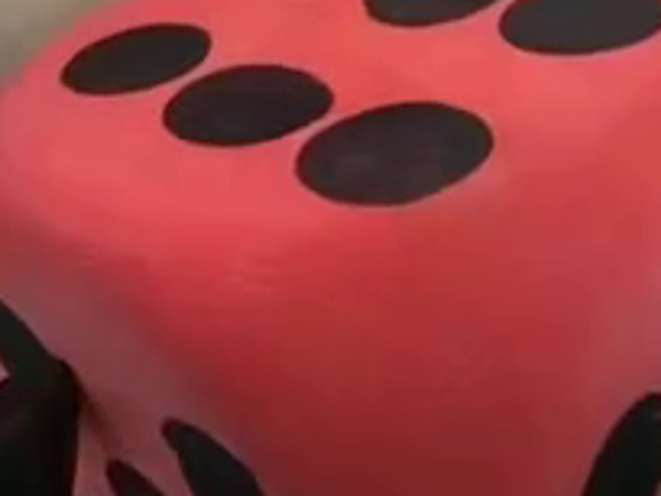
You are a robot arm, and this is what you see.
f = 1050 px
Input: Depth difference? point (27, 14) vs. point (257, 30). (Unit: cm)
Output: approximately 2.3 centimeters
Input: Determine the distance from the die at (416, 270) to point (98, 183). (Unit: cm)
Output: approximately 3.1 centimeters
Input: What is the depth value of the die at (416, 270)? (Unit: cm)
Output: approximately 8.0 centimeters
